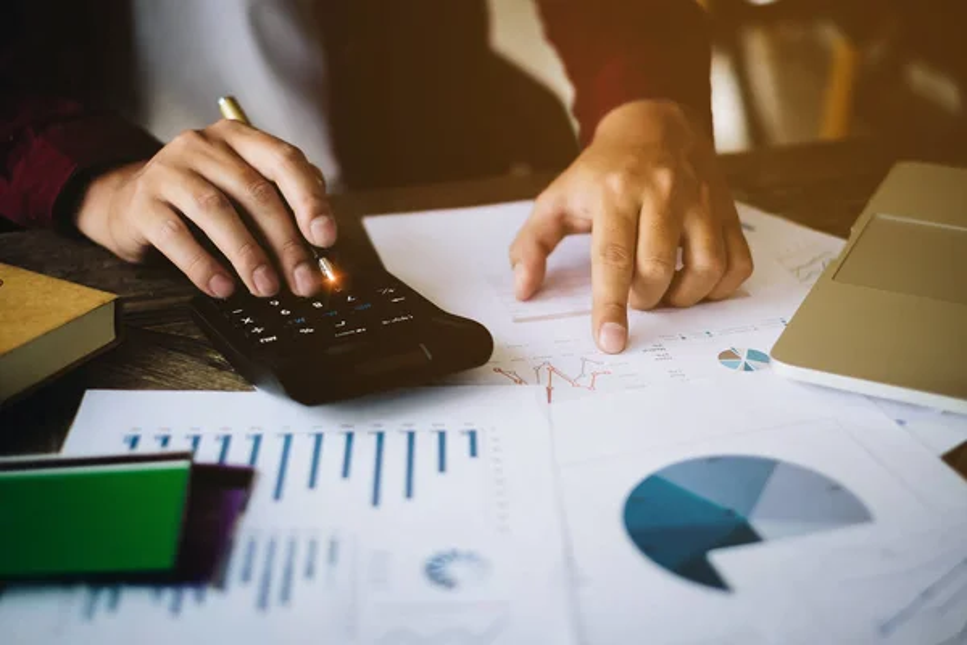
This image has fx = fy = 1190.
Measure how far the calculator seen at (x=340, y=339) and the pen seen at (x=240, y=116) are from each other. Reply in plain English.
The straight-line distance between the calculator seen at (x=340, y=339) and the pen seen at (x=240, y=116) is 218mm.
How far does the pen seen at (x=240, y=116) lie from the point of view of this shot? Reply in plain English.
Relative to the camera, the pen seen at (x=240, y=116) sits at a depth of 759mm.
